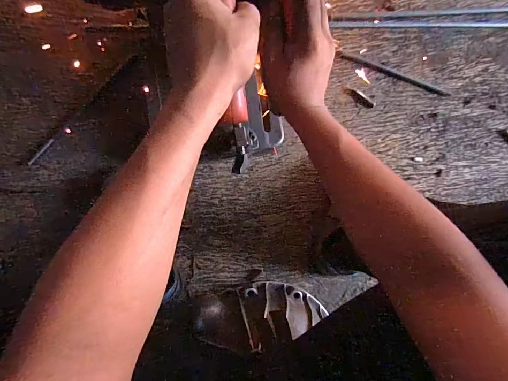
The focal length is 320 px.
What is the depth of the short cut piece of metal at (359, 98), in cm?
71.6
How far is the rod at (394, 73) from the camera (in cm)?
72.4
